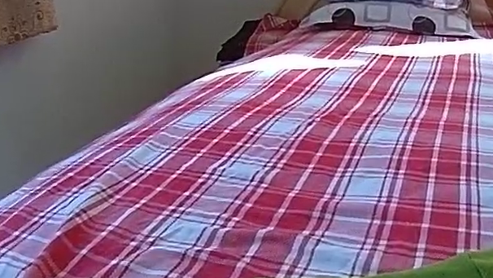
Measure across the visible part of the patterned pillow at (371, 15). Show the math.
Actual size ≈ 53.4 cm
Edges: (312, 11), (470, 22)
Size in pixels = sqrt((470 - 312)^2 + (22 - 11)^2) = 158 px
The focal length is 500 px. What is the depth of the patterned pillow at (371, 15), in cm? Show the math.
Distance from the camera = focal length * actual size / size in pixels = 500 * 53.4 / 158 = 169.0 cm
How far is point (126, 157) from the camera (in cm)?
68.3
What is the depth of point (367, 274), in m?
0.452
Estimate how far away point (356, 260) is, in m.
0.473
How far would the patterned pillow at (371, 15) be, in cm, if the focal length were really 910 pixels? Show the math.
Distance from the camera = focal length * actual size / size in pixels = 910 * 53.4 / 158 = 307.6 cm
